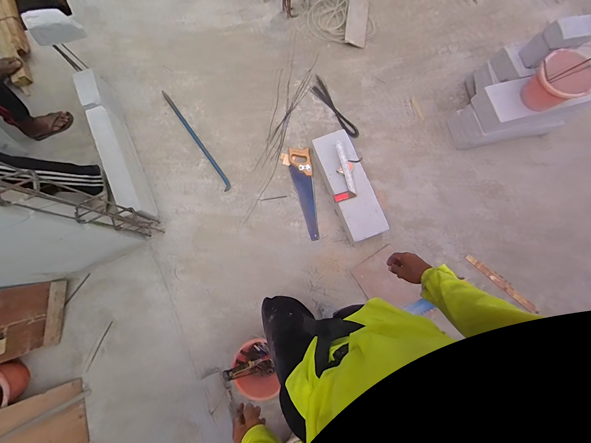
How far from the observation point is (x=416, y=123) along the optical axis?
1545mm

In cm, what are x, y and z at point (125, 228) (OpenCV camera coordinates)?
(-77.9, 3.2, 118.5)

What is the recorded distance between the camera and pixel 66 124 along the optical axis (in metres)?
1.538

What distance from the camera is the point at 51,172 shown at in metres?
1.185

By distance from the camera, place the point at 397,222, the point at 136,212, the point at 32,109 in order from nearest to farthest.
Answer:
the point at 136,212 < the point at 397,222 < the point at 32,109

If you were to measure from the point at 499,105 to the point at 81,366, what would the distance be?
2.380m

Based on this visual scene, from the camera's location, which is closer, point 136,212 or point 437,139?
point 136,212

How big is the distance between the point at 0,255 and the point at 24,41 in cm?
155.7

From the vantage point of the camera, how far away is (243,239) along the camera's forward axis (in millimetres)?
1422

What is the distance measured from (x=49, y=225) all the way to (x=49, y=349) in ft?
2.682

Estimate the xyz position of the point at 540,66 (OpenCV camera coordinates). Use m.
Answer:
(1.058, -0.670, 1.117)

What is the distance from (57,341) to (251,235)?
1109mm

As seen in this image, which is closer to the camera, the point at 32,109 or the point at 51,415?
the point at 51,415

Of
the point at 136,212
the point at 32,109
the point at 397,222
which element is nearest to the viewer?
the point at 136,212

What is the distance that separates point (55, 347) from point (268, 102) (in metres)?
1.741

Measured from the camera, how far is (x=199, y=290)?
136.5 centimetres

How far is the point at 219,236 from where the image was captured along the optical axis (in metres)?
1.433

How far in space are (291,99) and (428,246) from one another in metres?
1.166

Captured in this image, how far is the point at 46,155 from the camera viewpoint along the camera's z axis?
1.520m

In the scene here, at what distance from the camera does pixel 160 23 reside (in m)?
1.701

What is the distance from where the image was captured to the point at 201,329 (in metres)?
1.342

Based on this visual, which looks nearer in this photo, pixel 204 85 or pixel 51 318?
pixel 51 318

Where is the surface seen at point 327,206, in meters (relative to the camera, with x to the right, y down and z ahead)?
(0.176, -0.083, 1.429)
